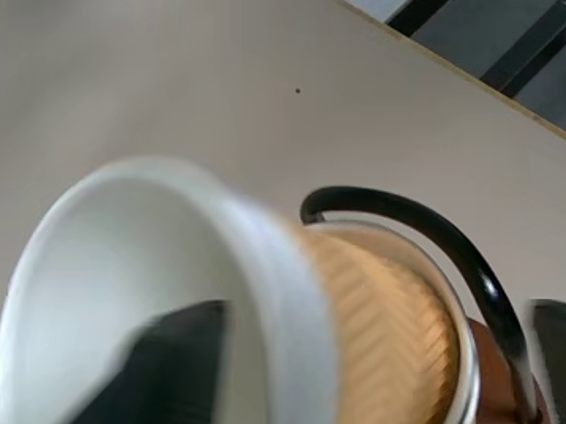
1. In this picture, how far from the camera is the spot at column 438, row 371, in millimeters?
Looks like 149 millimetres.
2. depth of the spot at column 135, row 364
(in millimeters)
The camera is 78 millimetres from the spot at column 135, row 364.
3. how far is the spot at column 316, row 43 from the spot at column 438, row 371 in real life
(in millimeters)
228 millimetres
4. Give me the range from the camera to the spot at column 113, row 92. (in millimeters)
I'd estimate 381 millimetres.
